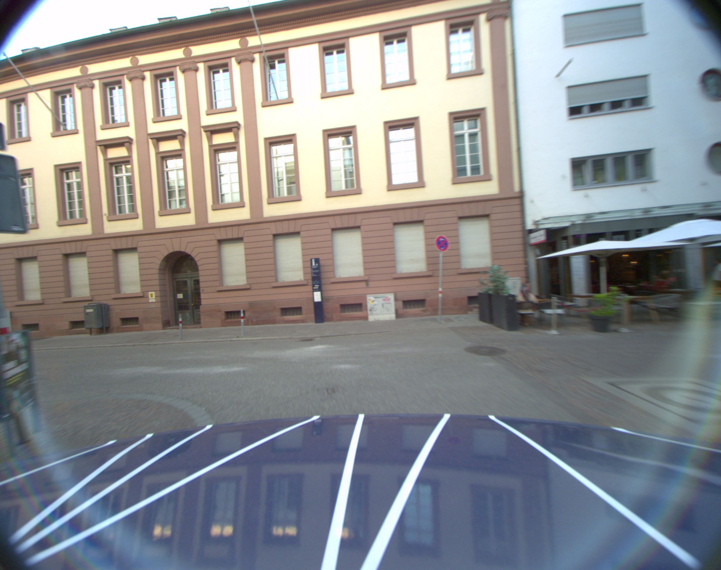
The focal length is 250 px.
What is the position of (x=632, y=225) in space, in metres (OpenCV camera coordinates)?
(10.58, -2.45, 9.91)

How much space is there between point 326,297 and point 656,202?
13.5 m

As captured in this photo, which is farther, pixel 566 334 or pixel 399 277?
pixel 399 277

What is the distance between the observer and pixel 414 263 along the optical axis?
1095 cm

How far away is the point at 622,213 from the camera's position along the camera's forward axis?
9.90 metres

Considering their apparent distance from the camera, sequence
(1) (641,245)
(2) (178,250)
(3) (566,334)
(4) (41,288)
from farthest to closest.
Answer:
(4) (41,288)
(2) (178,250)
(1) (641,245)
(3) (566,334)

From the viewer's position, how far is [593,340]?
6.29m

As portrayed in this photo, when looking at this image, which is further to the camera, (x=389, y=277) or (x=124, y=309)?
(x=124, y=309)

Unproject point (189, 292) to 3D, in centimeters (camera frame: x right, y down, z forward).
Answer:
(-850, 23, 1251)

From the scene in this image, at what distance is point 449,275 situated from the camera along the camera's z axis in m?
10.6

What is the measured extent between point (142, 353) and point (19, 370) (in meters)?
6.53

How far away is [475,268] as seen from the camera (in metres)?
10.7

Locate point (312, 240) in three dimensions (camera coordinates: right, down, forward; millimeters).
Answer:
(-2159, -2059, 11149)

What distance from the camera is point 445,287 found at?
35.0 feet

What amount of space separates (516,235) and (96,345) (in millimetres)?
17540

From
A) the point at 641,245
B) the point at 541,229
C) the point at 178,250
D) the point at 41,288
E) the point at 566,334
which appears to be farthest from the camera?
the point at 41,288

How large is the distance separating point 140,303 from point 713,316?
870 inches

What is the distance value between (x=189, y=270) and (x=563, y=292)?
1926 cm

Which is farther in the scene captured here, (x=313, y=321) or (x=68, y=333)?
(x=68, y=333)

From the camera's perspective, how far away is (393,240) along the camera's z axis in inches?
433

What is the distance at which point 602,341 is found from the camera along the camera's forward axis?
6.21m

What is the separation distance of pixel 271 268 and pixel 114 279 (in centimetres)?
801

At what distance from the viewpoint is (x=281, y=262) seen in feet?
38.0
